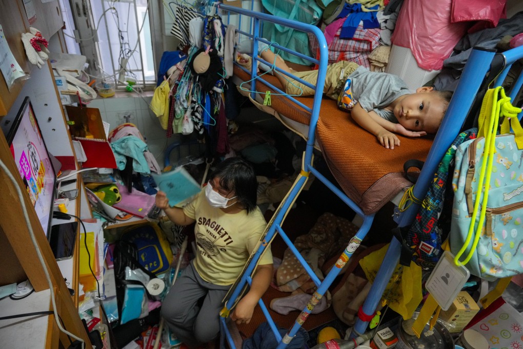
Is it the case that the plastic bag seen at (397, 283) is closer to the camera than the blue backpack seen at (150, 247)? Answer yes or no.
Yes
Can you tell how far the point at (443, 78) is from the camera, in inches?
Close to 60.5 inches.
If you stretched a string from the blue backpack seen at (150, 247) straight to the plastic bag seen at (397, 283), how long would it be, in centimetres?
Roughly 129.7 centimetres.
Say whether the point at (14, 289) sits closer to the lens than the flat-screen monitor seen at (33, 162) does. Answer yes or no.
Yes
